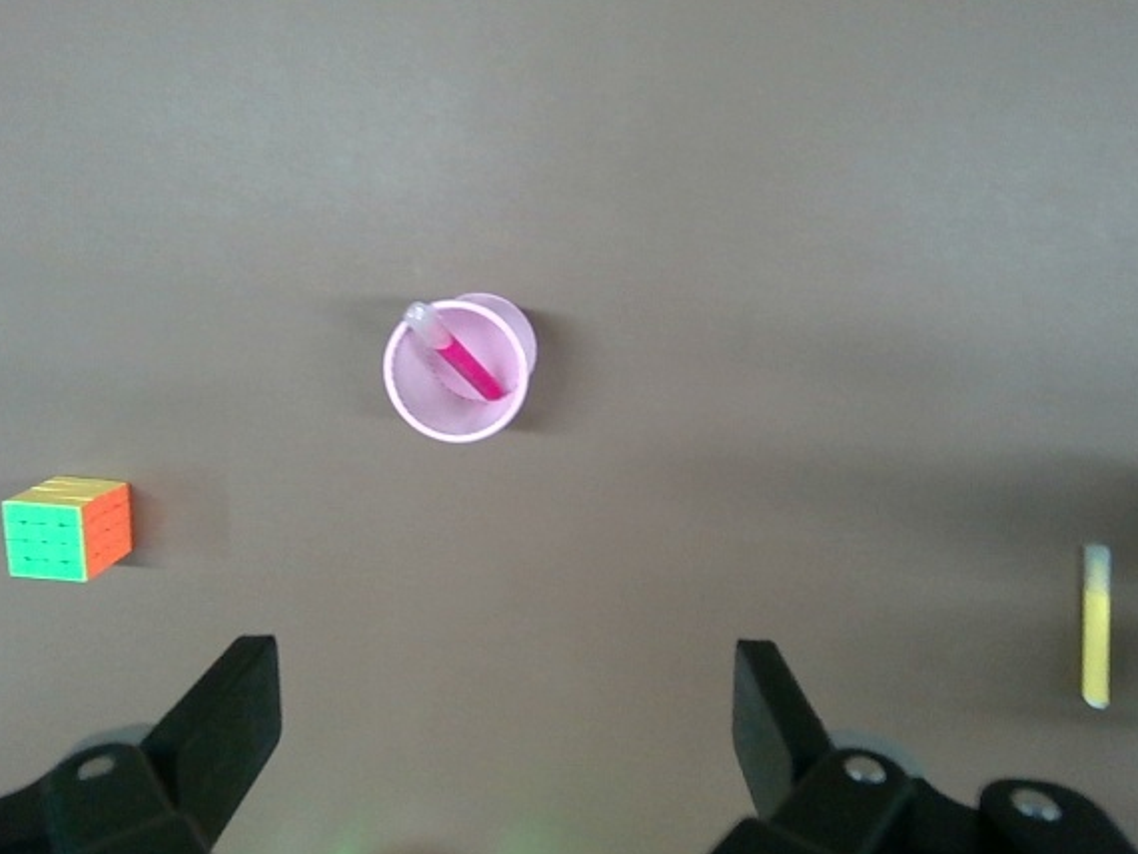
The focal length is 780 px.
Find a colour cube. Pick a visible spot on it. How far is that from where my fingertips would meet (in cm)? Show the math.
Where the fingertips would meet: pixel (508, 688), depth ≈ 16.4 cm
Colour cube: pixel (66, 531), depth ≈ 56.9 cm
Forward = object depth - fingertip depth = 56.9 - 16.4 = 40.5 cm
Right of the fingertips ≈ -35.3 cm
Down from the fingertips ≈ 3.9 cm
Total distance = √(forward² + right² + down²) = √(40.5² + (-35.3)² + 3.9²) = 53.9 cm
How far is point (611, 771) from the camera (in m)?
0.64
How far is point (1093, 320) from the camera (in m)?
0.55
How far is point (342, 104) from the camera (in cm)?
54.9
